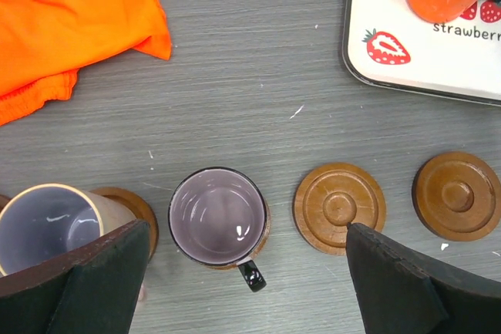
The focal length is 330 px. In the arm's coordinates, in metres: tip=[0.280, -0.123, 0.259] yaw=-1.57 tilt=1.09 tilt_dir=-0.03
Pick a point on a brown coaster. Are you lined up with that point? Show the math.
Brown coaster: pixel (458, 197)
Spot straight below the gripper: (237, 246)
Gap right in the image ≈ 0.267 m
Gap up in the image ≈ 0.059 m
Image right, in the arm's axes = (cos(yaw), sin(yaw)) = (cos(-1.57), sin(-1.57)) = (0.001, -1.000)
Image up, in the arm's axes = (-sin(yaw), cos(yaw)) = (1.000, 0.001)
Move = gap right × image right + gap up × image up = 0.267 × (0.001, -1.000) + 0.059 × (1.000, 0.001) = (0.059, -0.267) m
Target = tip + move = (0.280, -0.123) + (0.059, -0.267) = (0.339, -0.390) m
Distance to move = √(0.059² + (-0.267)²) = 0.273 m
Lined up (within 0.02 m)? 0.273 ≥ 0.02, so no
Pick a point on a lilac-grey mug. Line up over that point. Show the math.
Lilac-grey mug: pixel (217, 207)
Spot straight below the gripper: (237, 246)
Gap right in the image ≈ -0.023 m
Gap up in the image ≈ 0.043 m
Image right, in the arm's axes = (cos(yaw), sin(yaw)) = (cos(-1.57), sin(-1.57)) = (0.001, -1.000)
Image up, in the arm's axes = (-sin(yaw), cos(yaw)) = (1.000, 0.001)
Move = gap right × image right + gap up × image up = -0.023 × (0.001, -1.000) + 0.043 × (1.000, 0.001) = (0.043, 0.023) m
Target = tip + move = (0.280, -0.123) + (0.043, 0.023) = (0.323, -0.100) m
Distance to move = √(0.043² + 0.023²) = 0.049 m
Lined up to begin with (within 0.02 m)? 0.049 ≥ 0.02, so no
